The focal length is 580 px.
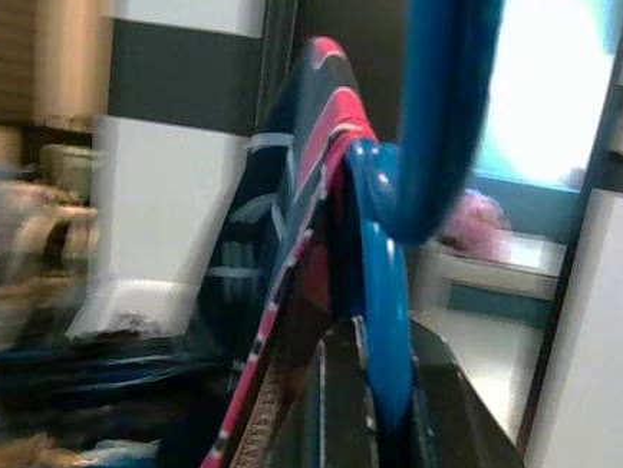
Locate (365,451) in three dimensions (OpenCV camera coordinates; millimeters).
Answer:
(6, 25, 64)

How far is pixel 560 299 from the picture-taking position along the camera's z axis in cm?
111.7

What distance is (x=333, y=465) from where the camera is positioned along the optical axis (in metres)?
0.063

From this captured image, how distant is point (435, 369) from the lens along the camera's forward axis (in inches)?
3.02

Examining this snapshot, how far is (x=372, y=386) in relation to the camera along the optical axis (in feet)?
0.244

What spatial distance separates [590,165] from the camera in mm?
1102

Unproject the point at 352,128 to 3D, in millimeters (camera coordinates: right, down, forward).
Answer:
(8, -21, 112)

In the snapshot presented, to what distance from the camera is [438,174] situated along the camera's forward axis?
0.067 m

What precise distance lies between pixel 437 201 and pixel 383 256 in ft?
0.046

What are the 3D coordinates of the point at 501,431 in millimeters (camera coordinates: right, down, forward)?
(24, 25, 71)

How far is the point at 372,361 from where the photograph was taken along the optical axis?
7.6 cm

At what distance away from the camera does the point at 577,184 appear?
111.6cm

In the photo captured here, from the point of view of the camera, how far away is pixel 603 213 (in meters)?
1.082
